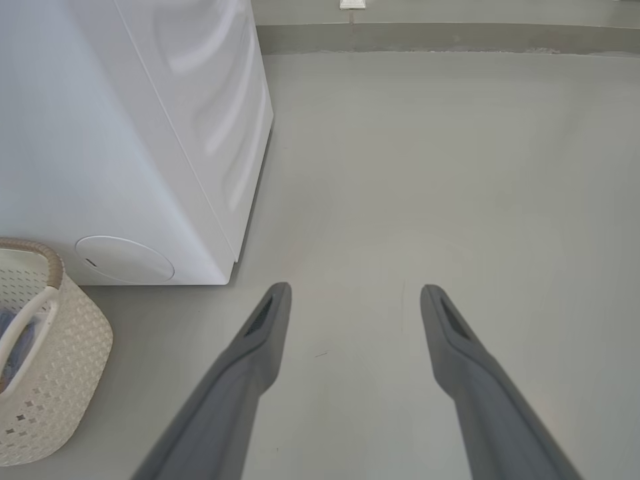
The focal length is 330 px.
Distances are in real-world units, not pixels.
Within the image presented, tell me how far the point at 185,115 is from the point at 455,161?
0.399m

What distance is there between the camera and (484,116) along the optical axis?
575 mm

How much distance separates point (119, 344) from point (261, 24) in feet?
2.242

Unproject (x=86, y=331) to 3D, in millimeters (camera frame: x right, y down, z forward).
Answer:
(-230, 91, 334)

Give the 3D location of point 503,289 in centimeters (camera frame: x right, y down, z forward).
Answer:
(21.6, 5.9, 37.2)

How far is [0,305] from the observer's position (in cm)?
41.0

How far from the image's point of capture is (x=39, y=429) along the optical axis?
287 millimetres

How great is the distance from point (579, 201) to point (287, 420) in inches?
18.89

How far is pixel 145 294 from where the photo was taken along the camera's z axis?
1.382ft

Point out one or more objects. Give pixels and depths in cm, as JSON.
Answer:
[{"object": "washer", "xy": [53, 134], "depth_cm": 23.7}]

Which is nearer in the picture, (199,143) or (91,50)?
(91,50)

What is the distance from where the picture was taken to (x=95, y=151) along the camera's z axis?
24.7 centimetres

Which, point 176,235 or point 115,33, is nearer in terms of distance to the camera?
point 115,33

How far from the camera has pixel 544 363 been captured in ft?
1.040

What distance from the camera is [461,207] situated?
0.454 m

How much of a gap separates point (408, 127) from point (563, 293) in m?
0.364

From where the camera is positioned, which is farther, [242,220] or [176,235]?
[242,220]

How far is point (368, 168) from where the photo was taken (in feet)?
1.708
